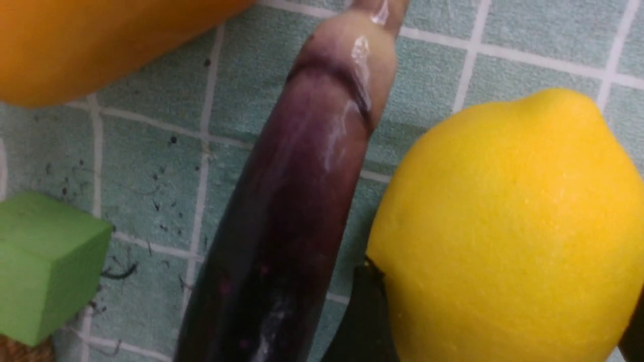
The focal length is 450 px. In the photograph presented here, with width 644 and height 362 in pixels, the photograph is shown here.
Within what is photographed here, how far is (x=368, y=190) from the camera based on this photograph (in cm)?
16.5

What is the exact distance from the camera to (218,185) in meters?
0.173

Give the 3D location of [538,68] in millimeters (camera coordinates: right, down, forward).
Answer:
(69, -38, 148)

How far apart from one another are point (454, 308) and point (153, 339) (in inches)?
5.76

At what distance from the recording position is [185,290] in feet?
0.610

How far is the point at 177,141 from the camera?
0.564 ft

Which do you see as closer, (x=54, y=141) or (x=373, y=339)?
(x=373, y=339)

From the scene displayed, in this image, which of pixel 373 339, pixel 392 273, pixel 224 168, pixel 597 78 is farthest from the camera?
pixel 224 168

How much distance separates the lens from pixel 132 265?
0.187 metres

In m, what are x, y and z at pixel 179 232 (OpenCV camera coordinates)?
(-0.058, 0.018, 0.180)

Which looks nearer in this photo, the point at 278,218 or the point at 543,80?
the point at 278,218

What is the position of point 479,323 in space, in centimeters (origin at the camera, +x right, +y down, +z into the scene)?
(3.1, 2.8, 9.2)

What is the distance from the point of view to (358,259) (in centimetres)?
17.2

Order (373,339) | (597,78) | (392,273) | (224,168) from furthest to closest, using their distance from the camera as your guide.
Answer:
(224,168)
(597,78)
(392,273)
(373,339)

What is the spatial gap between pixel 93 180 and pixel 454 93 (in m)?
0.141

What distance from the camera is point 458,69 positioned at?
15.2 centimetres

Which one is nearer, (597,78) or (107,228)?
(597,78)

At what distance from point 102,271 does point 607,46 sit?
20.3 centimetres

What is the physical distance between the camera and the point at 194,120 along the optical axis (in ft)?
0.554

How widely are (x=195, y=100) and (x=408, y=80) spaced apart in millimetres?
77

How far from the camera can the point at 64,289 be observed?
162mm

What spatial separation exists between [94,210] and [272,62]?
9.4cm

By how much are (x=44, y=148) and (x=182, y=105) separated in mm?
62
